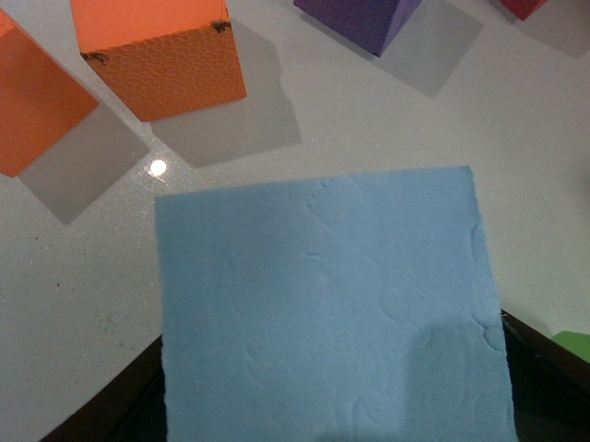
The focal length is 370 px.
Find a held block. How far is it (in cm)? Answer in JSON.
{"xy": [332, 313], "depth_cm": 6.5}
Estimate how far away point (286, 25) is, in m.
0.215
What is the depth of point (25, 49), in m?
0.150
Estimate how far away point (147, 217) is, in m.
0.195
